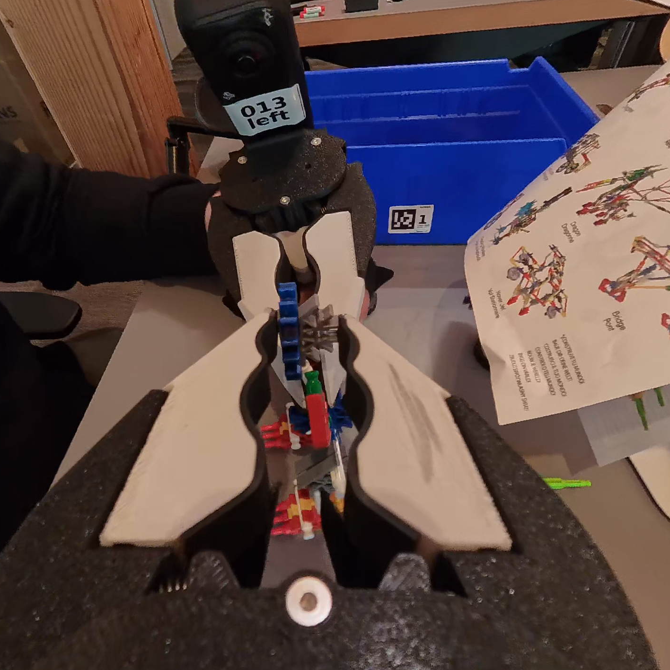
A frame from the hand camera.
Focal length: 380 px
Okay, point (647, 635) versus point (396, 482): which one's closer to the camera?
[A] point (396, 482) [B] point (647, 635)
A
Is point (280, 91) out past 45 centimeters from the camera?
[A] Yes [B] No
B
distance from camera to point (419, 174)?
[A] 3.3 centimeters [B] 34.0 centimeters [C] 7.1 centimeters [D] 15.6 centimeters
B
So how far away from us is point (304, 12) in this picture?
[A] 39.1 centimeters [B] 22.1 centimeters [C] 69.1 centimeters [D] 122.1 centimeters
C
